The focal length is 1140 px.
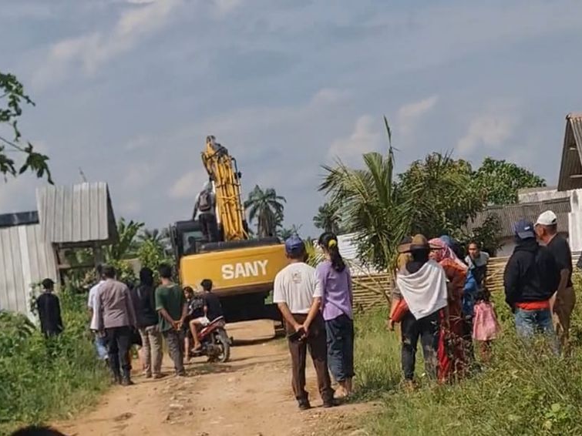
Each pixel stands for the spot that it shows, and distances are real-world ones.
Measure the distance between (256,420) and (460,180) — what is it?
40.3ft

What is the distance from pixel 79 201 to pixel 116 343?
916 cm

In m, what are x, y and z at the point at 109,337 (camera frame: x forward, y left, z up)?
(16.15, 2.58, -1.69)

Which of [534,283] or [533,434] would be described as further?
[534,283]

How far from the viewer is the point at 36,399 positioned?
1349 cm

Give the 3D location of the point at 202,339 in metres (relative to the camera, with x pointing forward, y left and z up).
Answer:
(18.71, 1.46, -2.00)

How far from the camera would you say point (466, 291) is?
13.9 m

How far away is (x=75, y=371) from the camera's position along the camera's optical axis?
52.2 feet

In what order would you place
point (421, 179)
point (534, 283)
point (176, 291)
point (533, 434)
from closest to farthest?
point (533, 434) → point (534, 283) → point (176, 291) → point (421, 179)

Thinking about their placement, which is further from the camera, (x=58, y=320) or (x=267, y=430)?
(x=58, y=320)

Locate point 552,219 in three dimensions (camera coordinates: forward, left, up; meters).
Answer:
(11.23, -2.57, -0.02)

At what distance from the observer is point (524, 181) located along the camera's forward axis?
7493 centimetres

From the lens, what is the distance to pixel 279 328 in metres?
24.1

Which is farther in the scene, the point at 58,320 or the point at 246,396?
the point at 58,320

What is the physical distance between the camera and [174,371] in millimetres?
17128

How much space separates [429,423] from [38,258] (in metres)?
16.3

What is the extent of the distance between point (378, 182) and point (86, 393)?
790 centimetres

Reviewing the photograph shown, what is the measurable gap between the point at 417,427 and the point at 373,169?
38.4 ft

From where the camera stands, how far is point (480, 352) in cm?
1080

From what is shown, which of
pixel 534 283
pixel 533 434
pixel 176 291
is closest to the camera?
pixel 533 434

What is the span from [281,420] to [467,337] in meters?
2.08

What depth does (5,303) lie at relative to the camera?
24.1 metres

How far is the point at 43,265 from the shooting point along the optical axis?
2415cm
